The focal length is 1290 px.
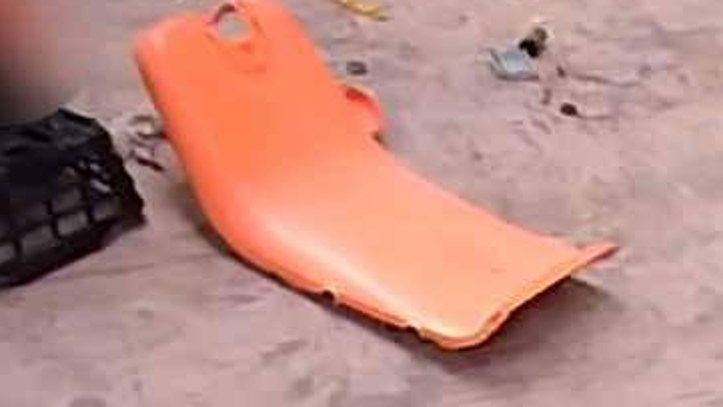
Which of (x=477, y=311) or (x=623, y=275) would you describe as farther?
(x=623, y=275)

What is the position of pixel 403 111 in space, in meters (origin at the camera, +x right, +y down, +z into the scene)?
(0.071, -0.155, 2.165)

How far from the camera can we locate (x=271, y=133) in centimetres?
169.7

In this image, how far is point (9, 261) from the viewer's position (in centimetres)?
160.1

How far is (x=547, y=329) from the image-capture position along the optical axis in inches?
65.08

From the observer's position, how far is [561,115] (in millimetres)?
2320

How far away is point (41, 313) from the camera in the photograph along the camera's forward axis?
60.48 inches

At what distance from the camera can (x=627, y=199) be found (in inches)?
81.74

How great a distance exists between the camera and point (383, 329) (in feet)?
5.19

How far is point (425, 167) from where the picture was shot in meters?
2.08

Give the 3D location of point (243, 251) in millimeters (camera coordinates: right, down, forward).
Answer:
(-153, 62, 1668)

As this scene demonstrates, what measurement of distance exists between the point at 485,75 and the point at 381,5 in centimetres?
29.0

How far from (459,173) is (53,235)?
2.205ft

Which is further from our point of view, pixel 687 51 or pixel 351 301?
pixel 687 51

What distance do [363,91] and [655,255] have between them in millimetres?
581

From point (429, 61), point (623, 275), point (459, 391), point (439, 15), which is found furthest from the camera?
point (439, 15)

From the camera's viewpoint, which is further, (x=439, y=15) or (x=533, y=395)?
(x=439, y=15)

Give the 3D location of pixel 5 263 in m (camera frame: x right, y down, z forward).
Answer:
(-0.442, 0.074, 1.598)

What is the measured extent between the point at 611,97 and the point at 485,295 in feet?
3.01

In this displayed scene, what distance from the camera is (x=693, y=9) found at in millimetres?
2680

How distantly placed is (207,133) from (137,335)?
0.30 m

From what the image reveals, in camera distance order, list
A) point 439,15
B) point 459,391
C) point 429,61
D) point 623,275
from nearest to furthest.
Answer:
point 459,391
point 623,275
point 429,61
point 439,15

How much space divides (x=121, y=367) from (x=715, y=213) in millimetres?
962
